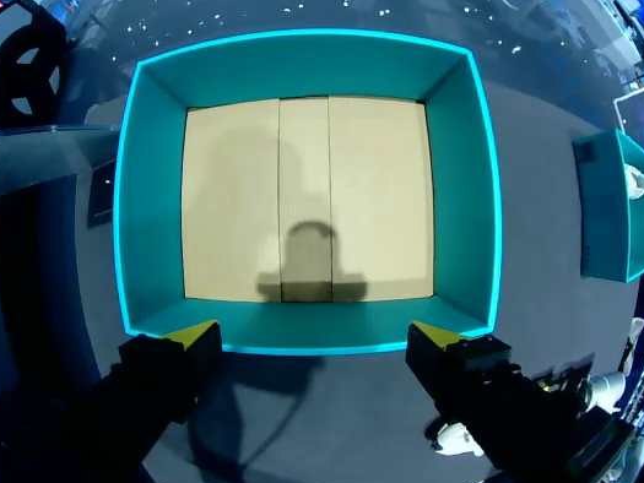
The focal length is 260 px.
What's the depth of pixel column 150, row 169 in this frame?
around 24.8 cm

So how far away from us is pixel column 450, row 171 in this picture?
around 28.2 cm

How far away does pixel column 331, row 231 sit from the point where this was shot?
around 33.6 cm

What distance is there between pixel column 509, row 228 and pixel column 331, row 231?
around 29.4 cm

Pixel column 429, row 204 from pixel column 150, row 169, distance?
around 36.4 cm

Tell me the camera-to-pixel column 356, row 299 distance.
around 34.1 cm

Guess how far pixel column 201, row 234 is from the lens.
around 33.3 cm

